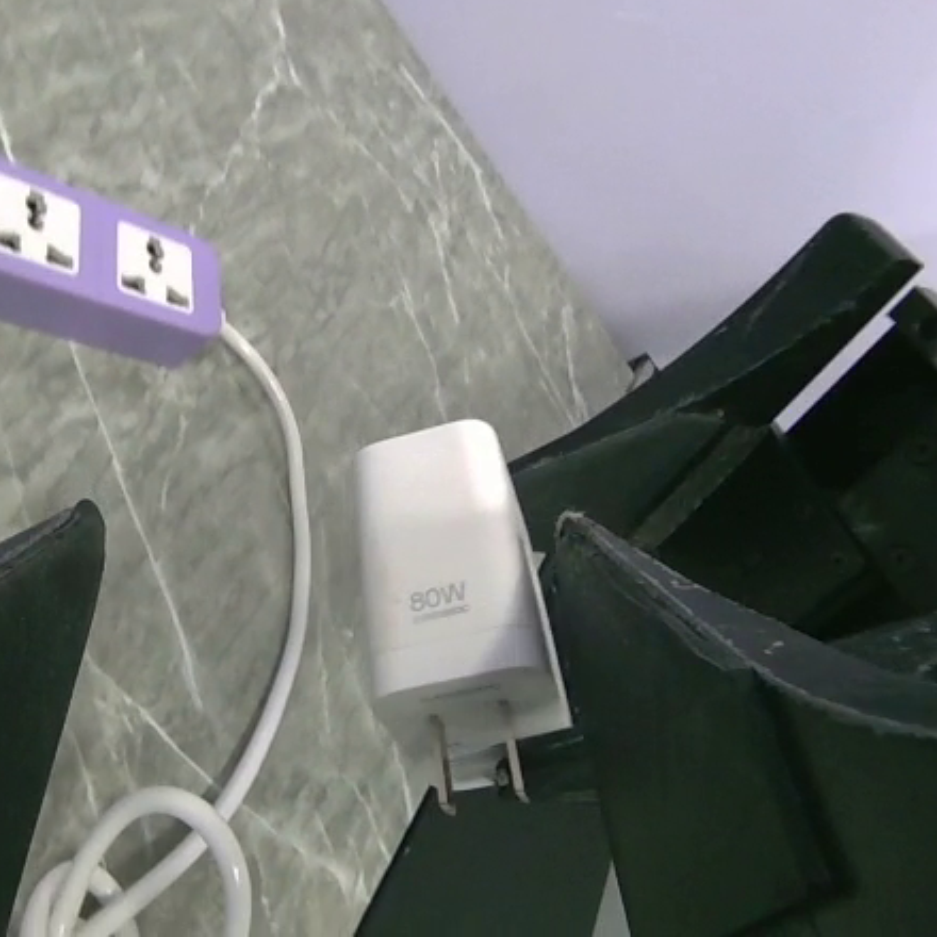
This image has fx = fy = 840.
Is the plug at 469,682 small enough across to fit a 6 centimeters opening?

yes

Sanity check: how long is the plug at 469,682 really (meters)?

0.069

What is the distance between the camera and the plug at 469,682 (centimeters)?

13.7

